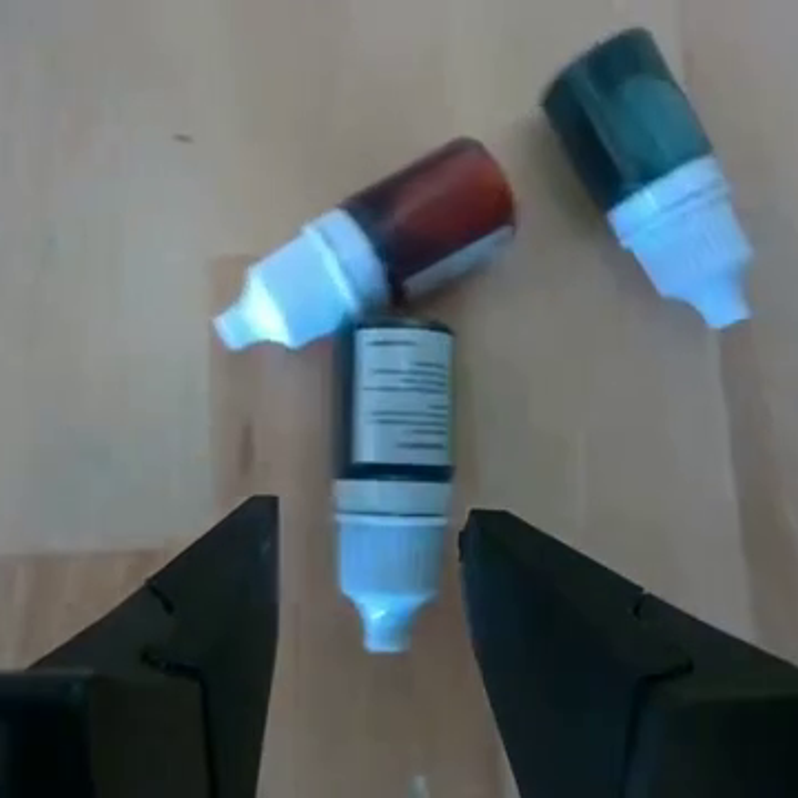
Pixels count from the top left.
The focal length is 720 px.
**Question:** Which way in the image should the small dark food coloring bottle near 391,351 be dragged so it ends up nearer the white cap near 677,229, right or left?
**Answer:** right

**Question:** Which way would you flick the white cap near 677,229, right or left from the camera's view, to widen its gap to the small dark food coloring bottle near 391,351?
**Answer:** right

